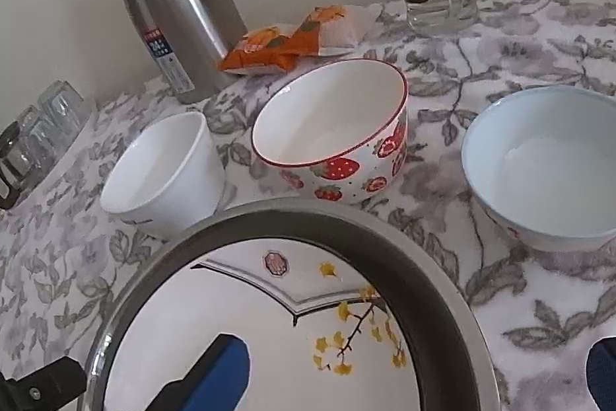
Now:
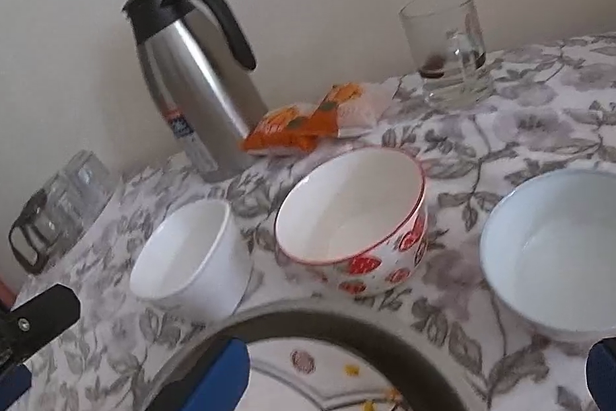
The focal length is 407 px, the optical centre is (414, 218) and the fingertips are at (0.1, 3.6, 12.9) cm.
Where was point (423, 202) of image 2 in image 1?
[404, 111]
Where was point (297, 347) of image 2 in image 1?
[270, 249]
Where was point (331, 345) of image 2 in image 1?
[305, 244]
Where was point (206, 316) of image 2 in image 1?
[177, 229]
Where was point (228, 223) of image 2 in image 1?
[203, 135]
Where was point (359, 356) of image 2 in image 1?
[335, 254]
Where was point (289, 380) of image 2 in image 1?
[260, 284]
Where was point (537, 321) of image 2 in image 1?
[516, 224]
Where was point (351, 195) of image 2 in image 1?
[330, 106]
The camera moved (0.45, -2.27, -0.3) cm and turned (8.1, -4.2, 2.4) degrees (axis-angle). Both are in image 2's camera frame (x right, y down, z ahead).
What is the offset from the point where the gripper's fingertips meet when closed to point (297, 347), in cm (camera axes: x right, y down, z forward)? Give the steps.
In image 1: (270, 249)
Lens distortion: too large to triangulate
Estimated depth ≈ 20.6 cm
Right of the camera ≈ -6.3 cm
Down from the camera ≈ 7.0 cm
From the fingertips = (right, down, depth) - fingertips = (-6.3, 7.0, 20.6) - (0.1, 3.6, 12.9) = (-6.4, 3.4, 7.7) cm
Would the fingertips close on that exact spot? no
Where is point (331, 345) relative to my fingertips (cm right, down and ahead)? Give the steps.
In image 1: (305, 244)
Lens distortion: too large to triangulate
Estimated depth ≈ 19.6 cm
Right of the camera ≈ -4.2 cm
Down from the camera ≈ 6.4 cm
From the fingertips = (right, down, depth) - fingertips = (-4.2, 6.4, 19.6) - (0.1, 3.6, 12.9) = (-4.3, 2.8, 6.7) cm
Would the fingertips close on that exact spot? no
